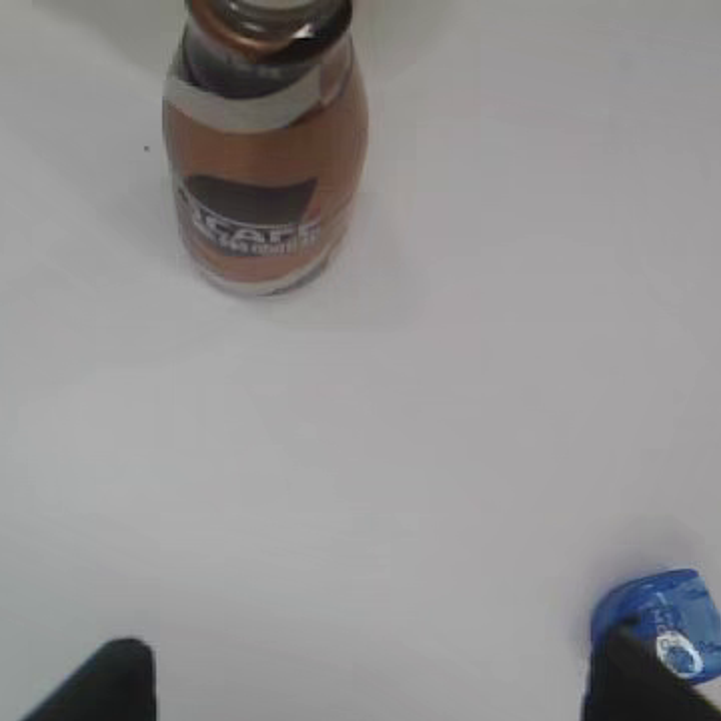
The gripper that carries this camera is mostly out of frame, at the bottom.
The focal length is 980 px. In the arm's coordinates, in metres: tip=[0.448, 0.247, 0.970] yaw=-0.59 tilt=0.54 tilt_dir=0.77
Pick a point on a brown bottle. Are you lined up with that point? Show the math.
Brown bottle: at (265, 95)
Where the gripper would land: (285, 642)
Gap right in the picture ≈ -0.013 m
Gap up in the picture ≈ 0.127 m
Picture right, in the arm's axes = (cos(yaw), sin(yaw)) = (cos(-0.59), sin(-0.59)) = (0.831, -0.556)
Picture up, in the arm's axes = (-sin(yaw), cos(yaw)) = (0.556, 0.831)
Move = gap right * picture right + gap up * picture up = -0.013 * (0.831, -0.556) + 0.127 * (0.556, 0.831) = (0.060, 0.113) m
Goal = tip + move = (0.448, 0.247) + (0.060, 0.113) = (0.508, 0.360) m
Distance to move = sqrt(0.060^2 + 0.113^2) = 0.128 m
Lined up (within 0.02 m)? 0.128 >= 0.02, so no
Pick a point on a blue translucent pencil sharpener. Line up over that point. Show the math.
Blue translucent pencil sharpener: at (665, 611)
Where the gripper would land: (285, 642)
Gap right in the picture ≈ 0.122 m
Gap up in the picture ≈ 0.011 m
Picture right, in the arm's axes = (cos(yaw), sin(yaw)) = (cos(-0.59), sin(-0.59)) = (0.831, -0.556)
Picture up, in the arm's axes = (-sin(yaw), cos(yaw)) = (0.556, 0.831)
Move = gap right * picture right + gap up * picture up = 0.122 * (0.831, -0.556) + 0.011 * (0.556, 0.831) = (0.107, -0.059) m
Goal = tip + move = (0.448, 0.247) + (0.107, -0.059) = (0.555, 0.188) m
Distance to move = sqrt(0.107^2 + (-0.059)^2) = 0.122 m
Lined up before the move (within 0.02 m)? 0.122 >= 0.02, so no
